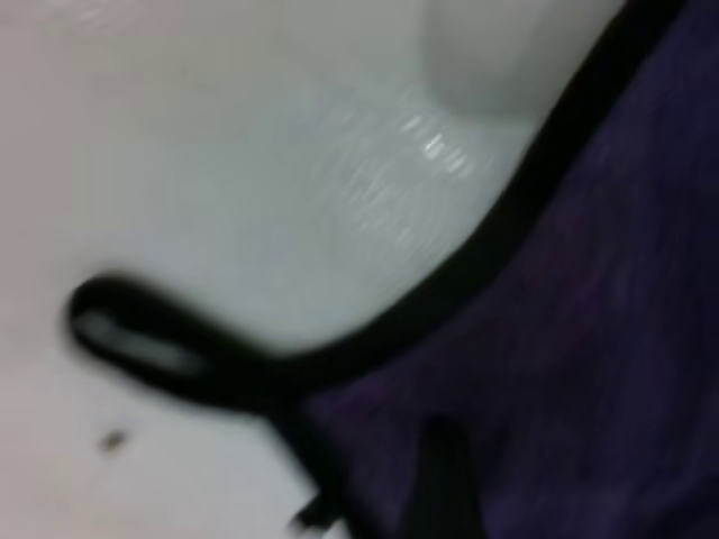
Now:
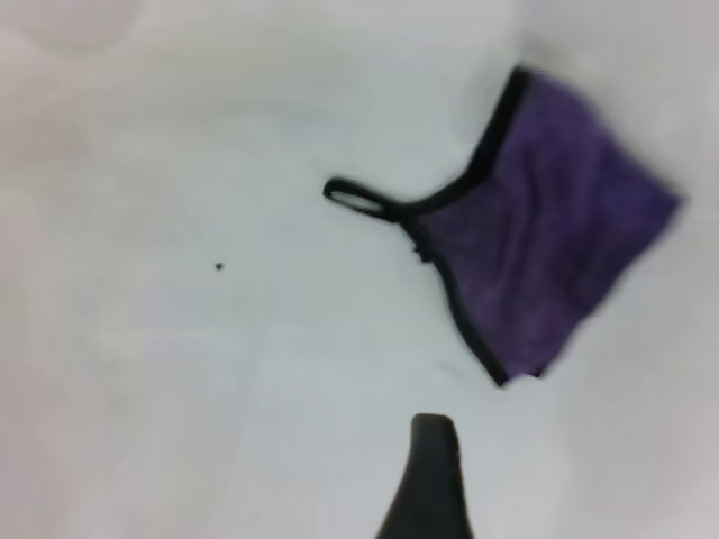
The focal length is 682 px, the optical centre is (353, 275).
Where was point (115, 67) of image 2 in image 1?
out of view
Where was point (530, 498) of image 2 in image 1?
out of view
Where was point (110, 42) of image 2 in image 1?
out of view
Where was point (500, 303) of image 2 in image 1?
out of view
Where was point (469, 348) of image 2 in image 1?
out of view
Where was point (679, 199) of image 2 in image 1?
out of view
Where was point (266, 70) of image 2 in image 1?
out of view
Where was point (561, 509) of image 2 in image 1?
out of view
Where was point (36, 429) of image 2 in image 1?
out of view
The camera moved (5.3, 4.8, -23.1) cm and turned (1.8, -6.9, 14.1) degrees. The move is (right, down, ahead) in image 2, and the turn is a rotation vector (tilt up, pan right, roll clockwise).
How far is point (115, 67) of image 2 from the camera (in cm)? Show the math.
Same point in image 1: out of view, so can't triangulate
Depth by eye ≈ 36.7 cm
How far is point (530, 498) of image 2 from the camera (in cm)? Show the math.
Same point in image 1: out of view, so can't triangulate
Depth by eye ≈ 39.3 cm
